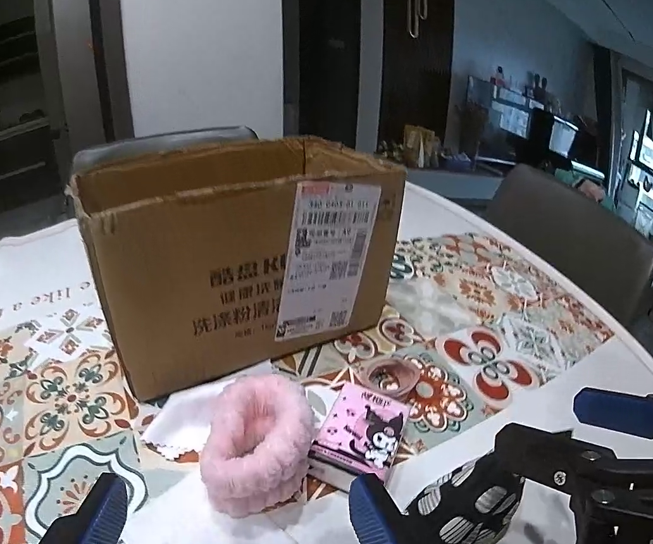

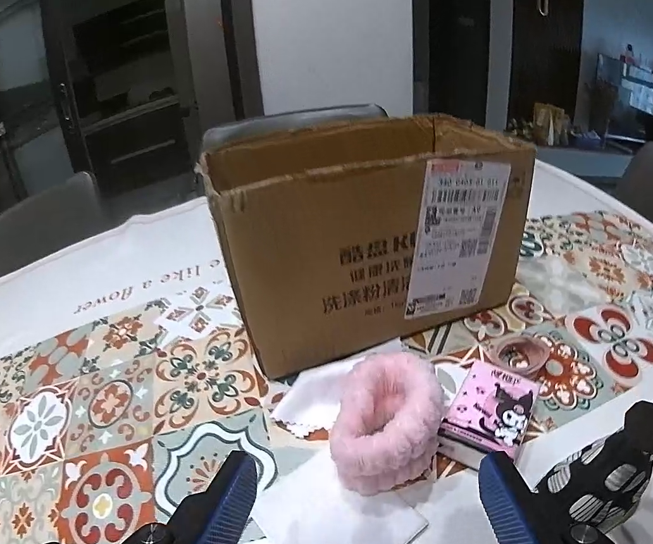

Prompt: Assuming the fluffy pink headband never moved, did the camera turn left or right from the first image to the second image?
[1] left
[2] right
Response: 1

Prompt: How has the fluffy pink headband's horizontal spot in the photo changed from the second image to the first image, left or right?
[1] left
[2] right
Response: 1

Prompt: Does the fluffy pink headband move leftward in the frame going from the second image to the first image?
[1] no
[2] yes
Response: 2

